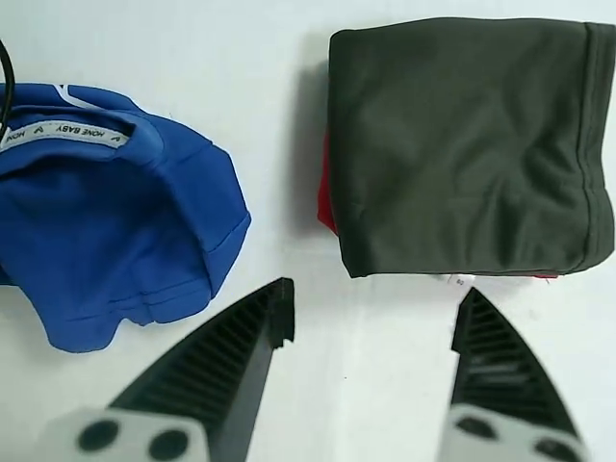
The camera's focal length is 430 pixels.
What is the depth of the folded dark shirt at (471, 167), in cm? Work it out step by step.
Physical size: about 15.1 cm
Endpoints: (471, 18), (472, 273)
Size in the image = sqrt((472 - 471)^2 + (273 - 18)^2) = 255 px
Distance from the camera = focal length * physical size / size in the image = 430 * 15.1 / 255 = 25.5 cm
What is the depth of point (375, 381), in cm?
28.7
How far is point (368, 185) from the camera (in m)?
0.239
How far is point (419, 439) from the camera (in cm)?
28.7
